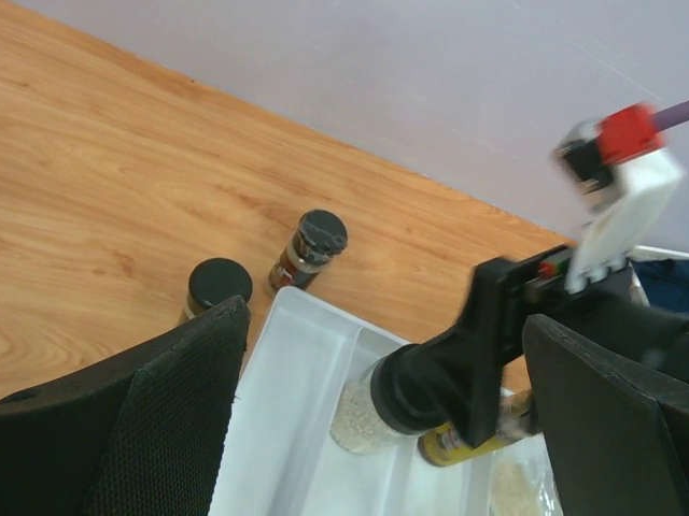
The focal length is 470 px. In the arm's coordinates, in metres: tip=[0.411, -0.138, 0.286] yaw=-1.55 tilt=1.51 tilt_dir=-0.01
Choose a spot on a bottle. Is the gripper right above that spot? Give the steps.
Bottle: pixel (445, 450)
Where the gripper would land: (221, 474)
Gap right in the image ≈ 0.172 m
Gap up in the image ≈ 0.030 m
Image right, in the arm's axes = (cos(yaw), sin(yaw)) = (cos(-1.55), sin(-1.55)) = (0.021, -1.000)
Image up, in the arm's axes = (-sin(yaw), cos(yaw)) = (1.000, 0.021)
Move = gap right × image right + gap up × image up = 0.172 × (0.021, -1.000) + 0.030 × (1.000, 0.021) = (0.034, -0.171) m
Target = tip + move = (0.411, -0.138) + (0.034, -0.171) = (0.445, -0.309) m
Length of the move = √(0.034² + (-0.171)²) = 0.174 m
Lined up (within 0.02 m)? 0.174 ≥ 0.02, so no
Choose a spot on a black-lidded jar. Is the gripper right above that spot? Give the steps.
Black-lidded jar: pixel (318, 242)
Where the gripper would land: (221, 474)
Gap right in the image ≈ 0.017 m
Gap up in the image ≈ 0.148 m
Image right, in the arm's axes = (cos(yaw), sin(yaw)) = (cos(-1.55), sin(-1.55)) = (0.021, -1.000)
Image up, in the arm's axes = (-sin(yaw), cos(yaw)) = (1.000, 0.021)
Move = gap right × image right + gap up × image up = 0.017 × (0.021, -1.000) + 0.148 × (1.000, 0.021) = (0.148, -0.014) m
Target = tip + move = (0.411, -0.138) + (0.148, -0.014) = (0.559, -0.152) m
Length of the move = √(0.148² + (-0.014)²) = 0.149 m
Lined up (within 0.02 m)? 0.149 ≥ 0.02, so no
